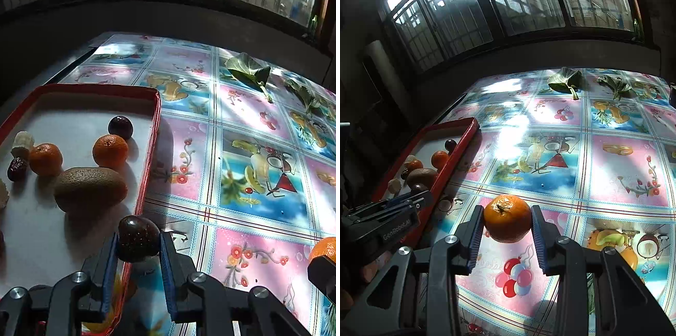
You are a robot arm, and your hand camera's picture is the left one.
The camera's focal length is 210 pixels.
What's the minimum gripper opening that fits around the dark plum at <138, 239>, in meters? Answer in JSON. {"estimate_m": 0.024}
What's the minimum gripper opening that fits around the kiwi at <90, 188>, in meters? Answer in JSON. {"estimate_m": 0.037}
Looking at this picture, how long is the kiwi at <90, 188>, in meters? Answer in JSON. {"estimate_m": 0.060}
